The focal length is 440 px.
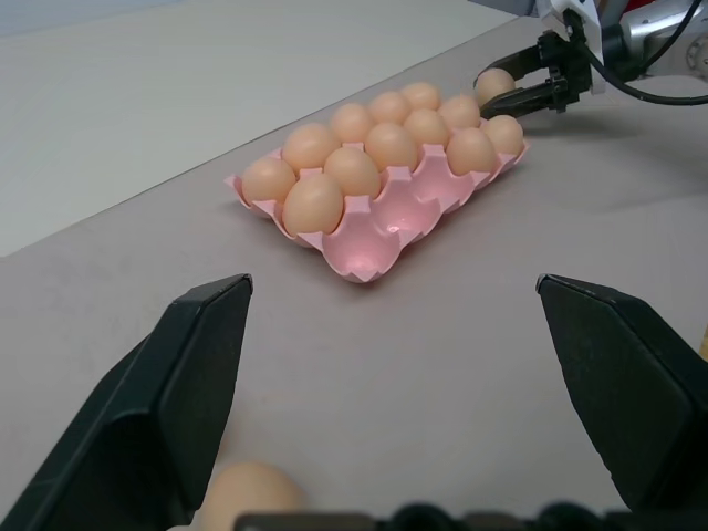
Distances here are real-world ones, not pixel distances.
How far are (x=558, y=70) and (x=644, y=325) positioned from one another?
1.288ft

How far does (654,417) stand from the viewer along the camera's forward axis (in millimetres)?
66

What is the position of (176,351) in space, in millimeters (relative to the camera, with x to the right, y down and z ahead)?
(-27, 13, 66)

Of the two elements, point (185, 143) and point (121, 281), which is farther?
point (185, 143)

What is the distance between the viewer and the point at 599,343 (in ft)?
0.263

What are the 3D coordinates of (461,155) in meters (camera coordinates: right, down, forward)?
(0.080, -0.083, 0.323)

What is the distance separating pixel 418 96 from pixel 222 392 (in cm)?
35.4

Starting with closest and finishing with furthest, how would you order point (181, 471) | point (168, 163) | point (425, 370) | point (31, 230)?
point (181, 471) < point (425, 370) < point (31, 230) < point (168, 163)

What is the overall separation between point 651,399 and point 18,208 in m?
0.364

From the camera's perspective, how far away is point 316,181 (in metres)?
0.274

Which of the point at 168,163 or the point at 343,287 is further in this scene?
the point at 168,163

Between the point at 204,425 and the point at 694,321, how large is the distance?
29.7 centimetres

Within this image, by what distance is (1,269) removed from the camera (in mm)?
257

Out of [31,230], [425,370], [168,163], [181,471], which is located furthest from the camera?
[168,163]

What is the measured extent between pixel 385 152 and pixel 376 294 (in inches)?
4.39

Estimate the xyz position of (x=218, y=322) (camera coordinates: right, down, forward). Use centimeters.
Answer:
(-2.5, 1.0, 8.0)

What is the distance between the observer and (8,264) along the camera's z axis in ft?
0.854

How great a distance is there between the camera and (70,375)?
212mm

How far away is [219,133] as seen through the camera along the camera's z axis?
38.1cm

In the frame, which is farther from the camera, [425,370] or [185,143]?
[185,143]

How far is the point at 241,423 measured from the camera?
0.657 feet

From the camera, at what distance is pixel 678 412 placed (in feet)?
0.198
